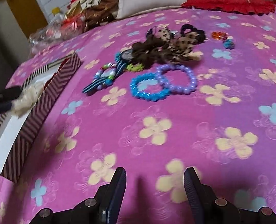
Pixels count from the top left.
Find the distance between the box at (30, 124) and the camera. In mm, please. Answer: 241 millimetres
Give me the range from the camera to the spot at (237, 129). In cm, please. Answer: 14.6 centimetres
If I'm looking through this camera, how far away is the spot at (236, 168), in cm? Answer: 12.0 centimetres
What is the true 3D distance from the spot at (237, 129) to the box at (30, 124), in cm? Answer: 31.8 centimetres
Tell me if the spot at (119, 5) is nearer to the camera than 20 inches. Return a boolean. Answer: false
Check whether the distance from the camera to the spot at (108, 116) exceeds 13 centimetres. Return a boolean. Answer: true
